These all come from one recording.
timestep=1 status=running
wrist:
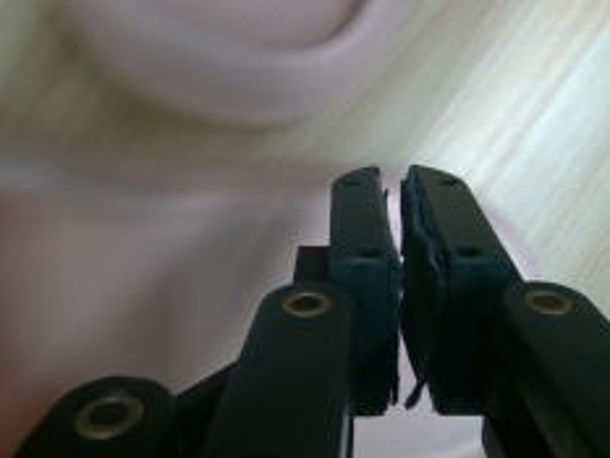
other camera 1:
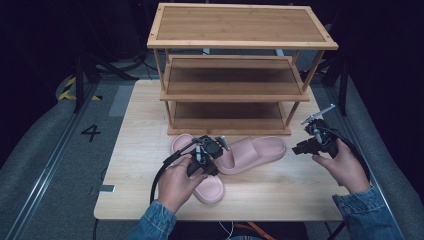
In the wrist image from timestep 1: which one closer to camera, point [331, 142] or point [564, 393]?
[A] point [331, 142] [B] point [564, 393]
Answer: B
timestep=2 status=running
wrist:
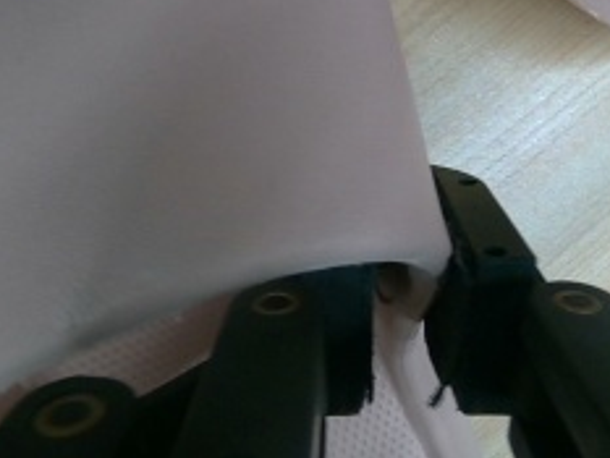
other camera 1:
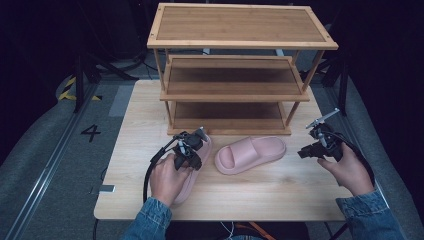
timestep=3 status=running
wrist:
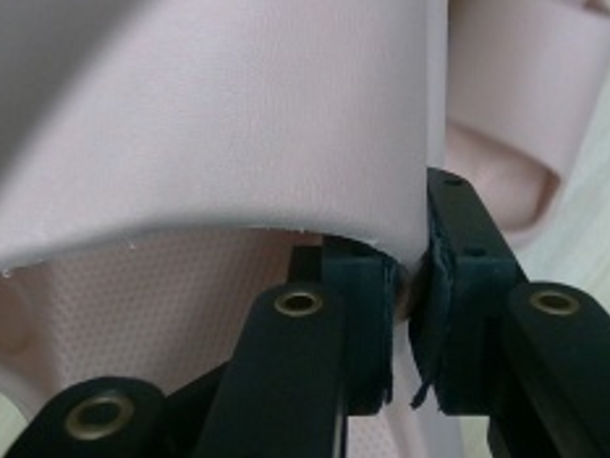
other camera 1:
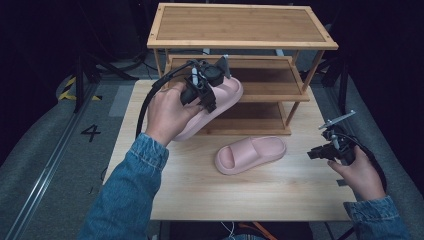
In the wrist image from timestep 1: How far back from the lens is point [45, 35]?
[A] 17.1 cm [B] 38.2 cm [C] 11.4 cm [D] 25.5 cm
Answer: A
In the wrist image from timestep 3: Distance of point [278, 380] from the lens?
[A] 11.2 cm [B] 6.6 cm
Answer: B
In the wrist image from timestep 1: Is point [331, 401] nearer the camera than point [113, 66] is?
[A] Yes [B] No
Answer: A
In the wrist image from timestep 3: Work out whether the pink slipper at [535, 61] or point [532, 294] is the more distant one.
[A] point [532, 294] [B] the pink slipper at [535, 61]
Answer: B
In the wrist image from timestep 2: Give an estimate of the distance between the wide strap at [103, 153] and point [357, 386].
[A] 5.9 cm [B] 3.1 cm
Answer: A
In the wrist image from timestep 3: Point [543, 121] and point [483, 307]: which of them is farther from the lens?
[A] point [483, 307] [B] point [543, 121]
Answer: B
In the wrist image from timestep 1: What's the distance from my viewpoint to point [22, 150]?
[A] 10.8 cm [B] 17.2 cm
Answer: B
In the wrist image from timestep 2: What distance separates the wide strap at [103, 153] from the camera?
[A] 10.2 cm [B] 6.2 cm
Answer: A
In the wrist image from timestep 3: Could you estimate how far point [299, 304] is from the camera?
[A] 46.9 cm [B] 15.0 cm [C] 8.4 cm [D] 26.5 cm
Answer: C
